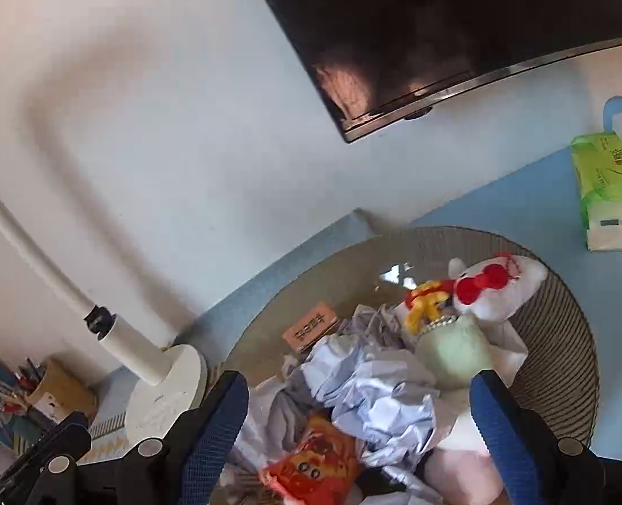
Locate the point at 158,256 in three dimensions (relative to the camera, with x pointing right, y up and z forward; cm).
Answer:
(-19.2, -0.2, 41.3)

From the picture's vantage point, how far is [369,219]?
16.18 inches

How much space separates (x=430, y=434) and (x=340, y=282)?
0.596 feet

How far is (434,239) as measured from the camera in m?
0.261

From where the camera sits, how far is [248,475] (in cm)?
20.8

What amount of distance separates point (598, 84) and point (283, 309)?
49.2 cm

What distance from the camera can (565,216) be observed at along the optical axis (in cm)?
29.0

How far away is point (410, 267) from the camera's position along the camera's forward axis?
0.909ft

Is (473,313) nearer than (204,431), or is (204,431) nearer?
(204,431)

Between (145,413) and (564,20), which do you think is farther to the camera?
(145,413)

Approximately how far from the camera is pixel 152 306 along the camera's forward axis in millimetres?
453

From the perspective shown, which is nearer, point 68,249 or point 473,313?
point 473,313

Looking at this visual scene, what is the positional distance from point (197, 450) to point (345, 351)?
14.3 centimetres

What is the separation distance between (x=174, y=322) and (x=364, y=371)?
0.378 meters

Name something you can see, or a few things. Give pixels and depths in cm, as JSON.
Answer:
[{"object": "orange snack packet", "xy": [321, 471], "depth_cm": 16.6}, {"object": "round woven basket", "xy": [569, 323], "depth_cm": 15.0}, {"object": "orange box", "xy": [309, 326], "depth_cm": 25.7}, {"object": "red bow", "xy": [470, 289], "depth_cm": 17.9}, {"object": "white desk lamp", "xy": [164, 380], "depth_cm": 41.2}]

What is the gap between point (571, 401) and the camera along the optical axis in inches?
4.97

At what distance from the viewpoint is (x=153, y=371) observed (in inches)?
16.02

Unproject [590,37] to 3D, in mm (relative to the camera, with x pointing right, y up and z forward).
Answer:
(242, 209, 198)
